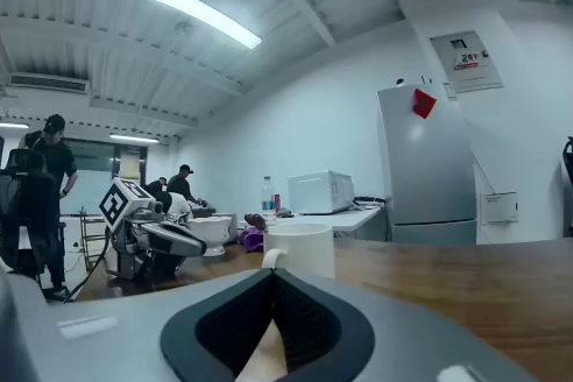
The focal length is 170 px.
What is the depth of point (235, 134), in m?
2.80
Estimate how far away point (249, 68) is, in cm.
232.7
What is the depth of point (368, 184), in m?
1.55
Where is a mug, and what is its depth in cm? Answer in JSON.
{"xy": [304, 248], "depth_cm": 15.7}
